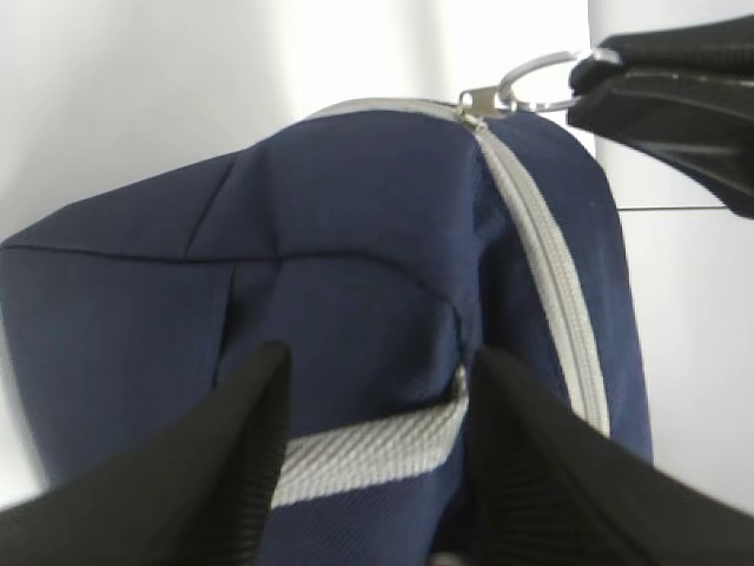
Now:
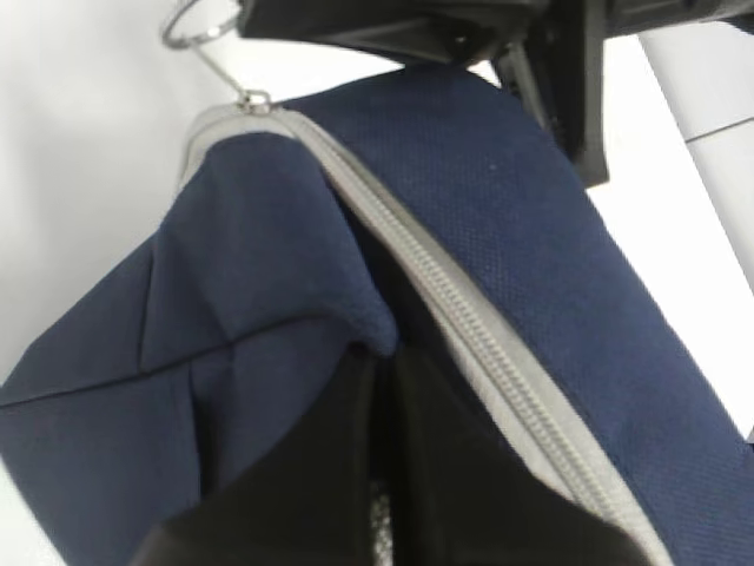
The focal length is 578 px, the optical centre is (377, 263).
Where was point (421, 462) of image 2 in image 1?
on the gripper
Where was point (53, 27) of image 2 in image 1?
out of view
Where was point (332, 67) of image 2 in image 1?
[340, 0]
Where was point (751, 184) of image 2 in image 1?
[641, 264]
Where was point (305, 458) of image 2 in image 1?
on the gripper
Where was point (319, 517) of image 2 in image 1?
on the gripper
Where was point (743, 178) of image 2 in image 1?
[637, 256]
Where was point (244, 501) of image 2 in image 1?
on the gripper
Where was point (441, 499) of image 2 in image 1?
on the gripper
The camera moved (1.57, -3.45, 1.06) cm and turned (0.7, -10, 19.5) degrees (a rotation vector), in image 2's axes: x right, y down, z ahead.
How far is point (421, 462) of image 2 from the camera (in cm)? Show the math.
Same point in image 1: it moves with the camera, so can't triangulate
Estimated depth ≈ 7.5 cm
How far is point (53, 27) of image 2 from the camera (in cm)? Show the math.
Same point in image 1: out of view, so can't triangulate
Estimated depth ≈ 27.6 cm
